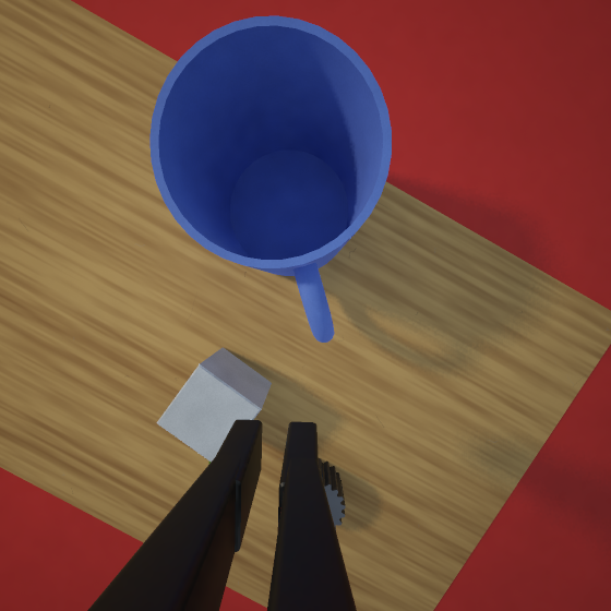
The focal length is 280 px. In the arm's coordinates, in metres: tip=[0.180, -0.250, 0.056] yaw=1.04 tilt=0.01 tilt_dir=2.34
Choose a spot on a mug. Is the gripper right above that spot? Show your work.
Mug: at (273, 148)
Going straight down, the gripper lands at: (292, 363)
Error right in the picture ≈ -0.016 m
Error up in the picture ≈ 0.137 m
Picture right, in the arm's axes = (cos(yaw), sin(yaw)) = (cos(1.04), sin(1.04)) = (0.506, 0.862)
Picture up, in the arm's axes = (-sin(yaw), cos(yaw)) = (-0.862, 0.506)
Move = error right * picture right + error up * picture up = -0.016 * (0.506, 0.862) + 0.137 * (-0.862, 0.506) = (-0.126, 0.056) m
New position = tip + move = (0.180, -0.250) + (-0.126, 0.056) = (0.054, -0.194) m
Length of the move = sqrt((-0.126)^2 + 0.056^2) = 0.138 m
Lined up (within 0.02 m)? 0.138 >= 0.02, so no
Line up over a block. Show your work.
Block: at (215, 403)
Going straight down, the gripper lands at: (292, 363)
Error right in the picture ≈ -0.040 m
Error up in the picture ≈ -0.012 m
Picture right, in the arm's axes = (cos(yaw), sin(yaw)) = (cos(1.04), sin(1.04)) = (0.506, 0.862)
Picture up, in the arm's axes = (-sin(yaw), cos(yaw)) = (-0.862, 0.506)
Move = error right * picture right + error up * picture up = -0.040 * (0.506, 0.862) + (-0.012) * (-0.862, 0.506) = (-0.010, -0.041) m
New position = tip + move = (0.180, -0.250) + (-0.010, -0.041) = (0.170, -0.291) m
Length of the move = sqrt((-0.010)^2 + (-0.041)^2) = 0.042 m
Lined up before the move (within 0.02 m)? 0.042 >= 0.02, so no
